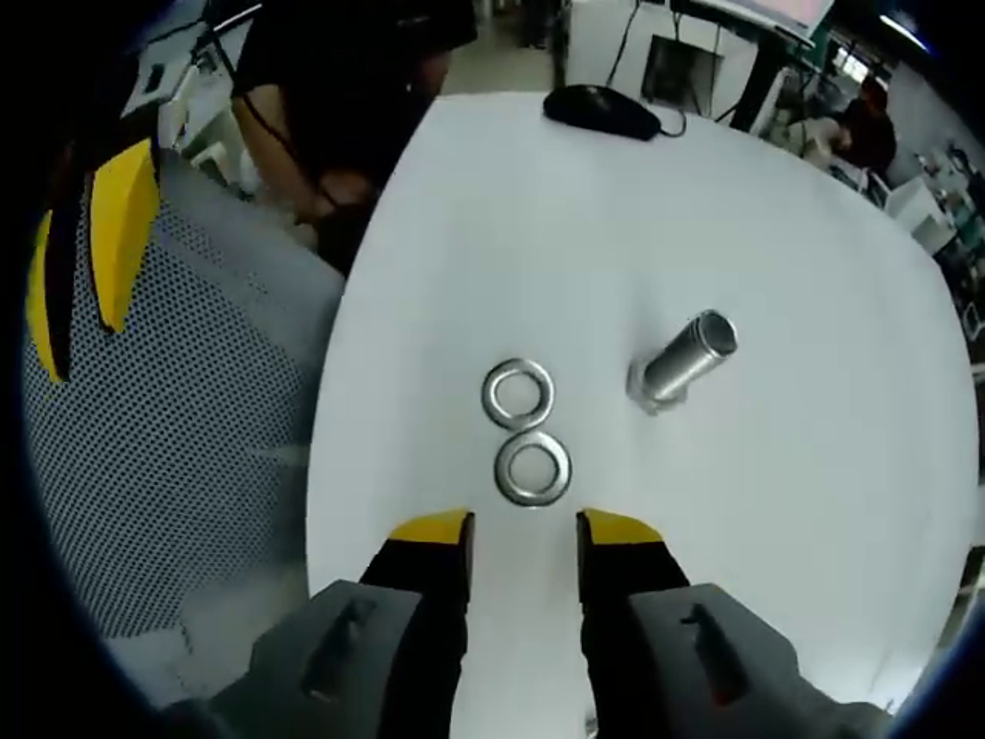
Cropping in from just one edge, from which edge, top or bottom, would the washer at (531,499) survive longer than the black mouse? Answer in JSON. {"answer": "top"}
If the washer at (531,499) and the black mouse were towed in a line straight toward the camera, would the black mouse be in front? Answer in JSON. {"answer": "no"}
Which statement about distance from the camera is false: the black mouse is nearer or the washer at (531,499) is nearer? Answer in JSON. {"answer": "the black mouse is nearer"}
